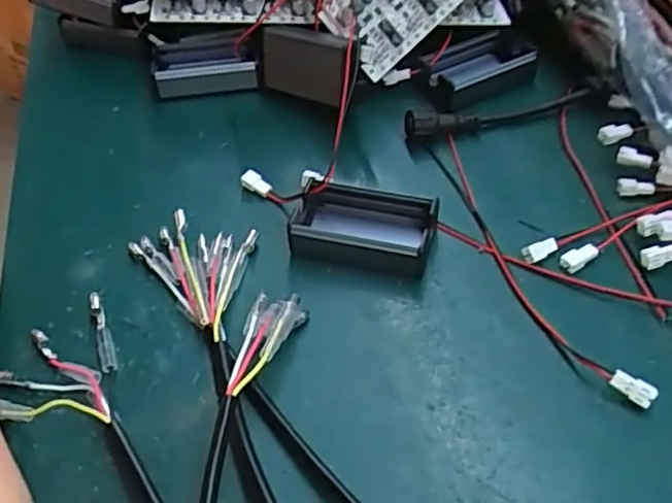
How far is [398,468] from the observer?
0.656 ft

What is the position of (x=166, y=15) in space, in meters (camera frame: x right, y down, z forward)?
(-0.081, -0.113, 0.321)

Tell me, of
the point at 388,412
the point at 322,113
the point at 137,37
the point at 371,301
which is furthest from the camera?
the point at 137,37

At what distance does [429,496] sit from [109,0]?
0.949 feet

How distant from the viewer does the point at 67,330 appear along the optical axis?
0.239m

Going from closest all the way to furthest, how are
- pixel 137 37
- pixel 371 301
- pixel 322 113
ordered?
pixel 371 301 → pixel 322 113 → pixel 137 37

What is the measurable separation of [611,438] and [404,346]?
7.0 centimetres

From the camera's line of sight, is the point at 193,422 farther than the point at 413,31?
No

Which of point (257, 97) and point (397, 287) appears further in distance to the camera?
point (257, 97)

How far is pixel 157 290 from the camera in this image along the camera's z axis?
0.252 metres

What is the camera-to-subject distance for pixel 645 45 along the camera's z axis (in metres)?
0.262

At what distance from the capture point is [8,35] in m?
1.402

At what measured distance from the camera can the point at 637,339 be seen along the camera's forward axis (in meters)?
0.226

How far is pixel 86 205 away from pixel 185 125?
0.069 metres

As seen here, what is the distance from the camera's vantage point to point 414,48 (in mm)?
323

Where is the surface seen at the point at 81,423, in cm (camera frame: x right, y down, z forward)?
(-8.1, 5.5, 21.4)

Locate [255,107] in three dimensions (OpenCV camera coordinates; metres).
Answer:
(-0.040, -0.071, 0.331)

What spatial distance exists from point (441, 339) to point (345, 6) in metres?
0.170

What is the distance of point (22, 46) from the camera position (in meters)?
1.418

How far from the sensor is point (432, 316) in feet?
0.780

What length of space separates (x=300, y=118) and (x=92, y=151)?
9.7 centimetres

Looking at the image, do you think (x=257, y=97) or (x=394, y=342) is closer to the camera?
(x=394, y=342)

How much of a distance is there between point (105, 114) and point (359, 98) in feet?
0.410
